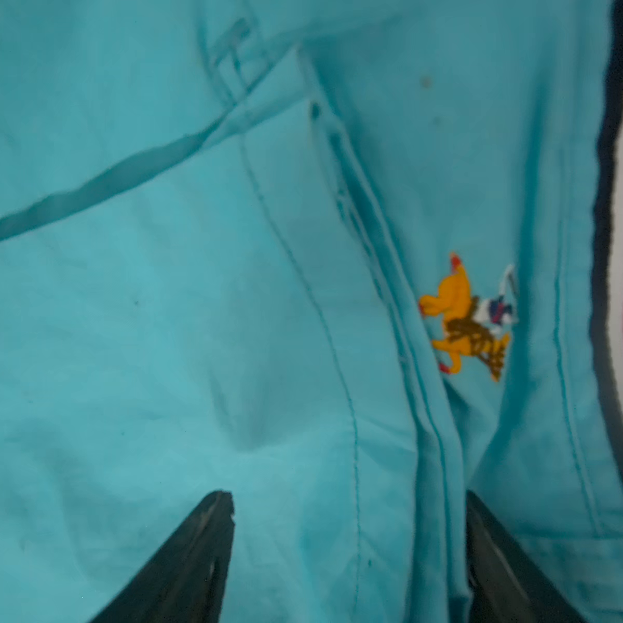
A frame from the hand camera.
> How far is the embroidered emblem displaced sideways from the gripper fingers?
right: 2.9 centimeters
> You're trying to reach the cloth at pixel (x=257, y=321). Move left or right?
left
> From the fingertips, how far forward (along the gripper axis) is the cloth?
~1.7 centimeters
